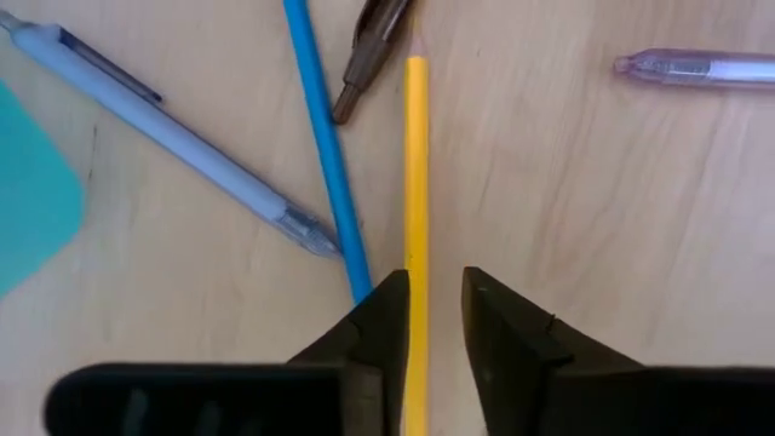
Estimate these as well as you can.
Which half of the photo could be discarded by mistake without losing the grey-blue pen near (46, 41), right or left?
right
If the items were listed from top to bottom as they appear in the image, would the yellow pencil near (415, 150) come before the dark brown pen near (380, 24)?
no
If the image were flipped so that up becomes down, which side of the grey-blue pen near (46, 41) would the dark brown pen near (380, 24) be on, right or left?
right
Viewing this photo on a small screen that starts at the top and scrolls down, which of the grey-blue pen near (46, 41) or the blue pencil near (340, 195) comes into view last?
the blue pencil
Turn the image a quarter turn anticlockwise: which of the yellow pencil near (415, 150) or the dark brown pen near (380, 24) is then nearer the right-hand edge?
the yellow pencil
